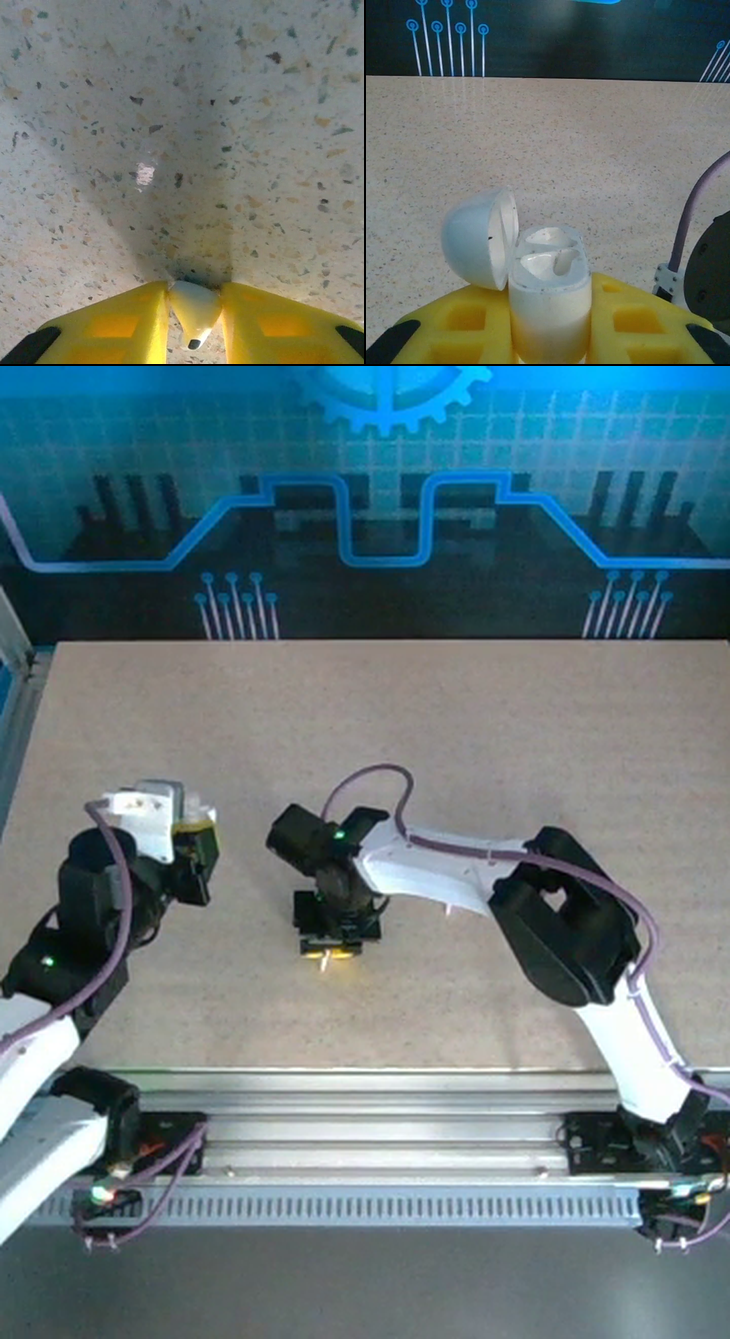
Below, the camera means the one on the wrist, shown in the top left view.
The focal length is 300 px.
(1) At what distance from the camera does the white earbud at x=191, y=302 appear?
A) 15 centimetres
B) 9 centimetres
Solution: B) 9 centimetres
